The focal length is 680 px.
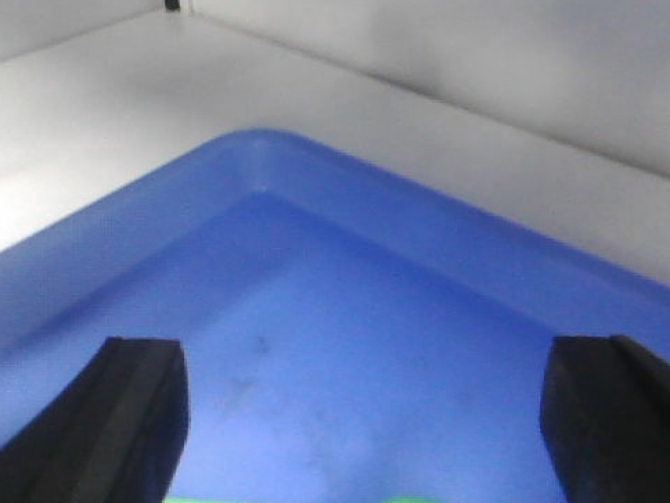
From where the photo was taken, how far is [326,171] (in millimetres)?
365

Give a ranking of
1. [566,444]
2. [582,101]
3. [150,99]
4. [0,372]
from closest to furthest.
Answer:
[566,444]
[0,372]
[582,101]
[150,99]

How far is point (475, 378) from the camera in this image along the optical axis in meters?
0.288

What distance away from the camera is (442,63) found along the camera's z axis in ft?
1.572

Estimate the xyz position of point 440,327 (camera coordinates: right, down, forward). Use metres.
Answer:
(0.048, 0.034, 0.311)

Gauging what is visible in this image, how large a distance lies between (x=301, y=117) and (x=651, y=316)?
0.893ft

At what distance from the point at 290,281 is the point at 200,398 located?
7.5 cm

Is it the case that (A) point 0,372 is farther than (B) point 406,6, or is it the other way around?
(B) point 406,6

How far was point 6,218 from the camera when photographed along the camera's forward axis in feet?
1.269

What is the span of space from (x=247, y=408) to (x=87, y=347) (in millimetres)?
80

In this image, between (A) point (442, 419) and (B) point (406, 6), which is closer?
(A) point (442, 419)

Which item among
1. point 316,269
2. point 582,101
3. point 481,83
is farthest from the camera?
point 481,83

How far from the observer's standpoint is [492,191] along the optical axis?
39.8 centimetres

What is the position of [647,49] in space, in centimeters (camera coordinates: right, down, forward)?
(18.0, -11.7, 38.3)

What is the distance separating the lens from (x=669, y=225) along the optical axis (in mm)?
371

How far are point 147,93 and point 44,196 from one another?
0.443ft

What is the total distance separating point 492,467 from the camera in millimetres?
257

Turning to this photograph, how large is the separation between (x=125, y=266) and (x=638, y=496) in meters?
0.303

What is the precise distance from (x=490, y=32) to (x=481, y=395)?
26.2 cm

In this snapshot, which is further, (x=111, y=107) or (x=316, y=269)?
(x=111, y=107)

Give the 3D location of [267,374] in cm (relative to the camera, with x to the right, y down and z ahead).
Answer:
(-2.8, 5.1, 29.4)

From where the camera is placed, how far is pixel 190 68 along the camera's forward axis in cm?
53.7

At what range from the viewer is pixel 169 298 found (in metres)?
0.330
